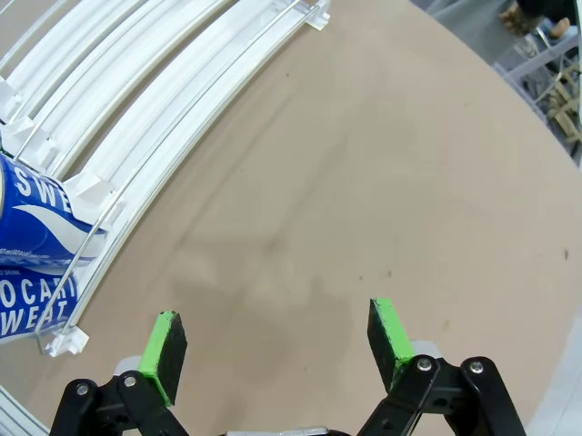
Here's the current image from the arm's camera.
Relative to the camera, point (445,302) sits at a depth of 28 cm.
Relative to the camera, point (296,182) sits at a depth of 26 cm.
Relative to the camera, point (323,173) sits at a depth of 27 cm.
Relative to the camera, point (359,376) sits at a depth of 26 cm.
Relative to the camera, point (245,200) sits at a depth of 25 cm.
